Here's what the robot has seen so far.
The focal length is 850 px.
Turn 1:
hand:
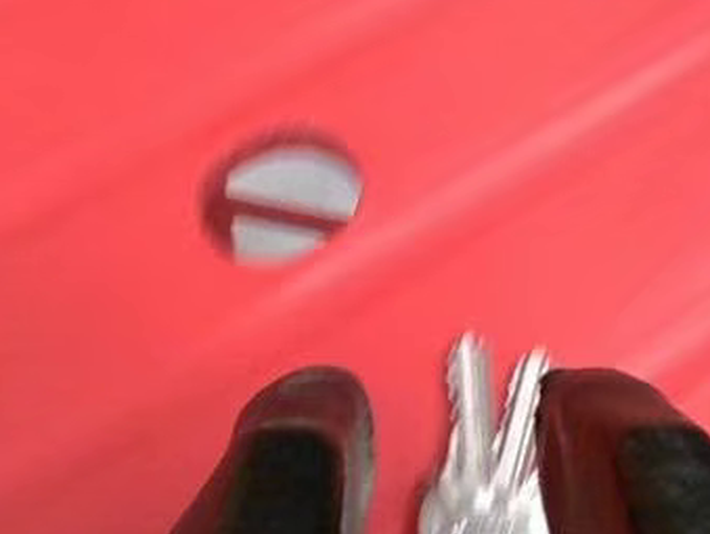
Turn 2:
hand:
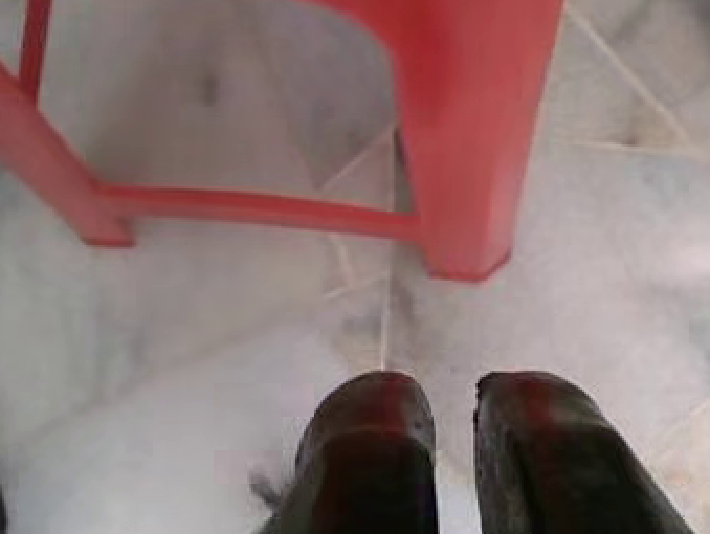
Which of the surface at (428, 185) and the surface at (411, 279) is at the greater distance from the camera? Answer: the surface at (411, 279)
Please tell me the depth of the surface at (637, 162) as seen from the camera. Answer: approximately 65.4cm
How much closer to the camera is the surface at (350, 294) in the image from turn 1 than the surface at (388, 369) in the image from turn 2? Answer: 49.2cm
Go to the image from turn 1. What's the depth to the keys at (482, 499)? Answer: approximately 13.1cm
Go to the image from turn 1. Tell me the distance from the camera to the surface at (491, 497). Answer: approximately 13.2cm
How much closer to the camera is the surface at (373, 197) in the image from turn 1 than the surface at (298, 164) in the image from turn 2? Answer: 50.6cm
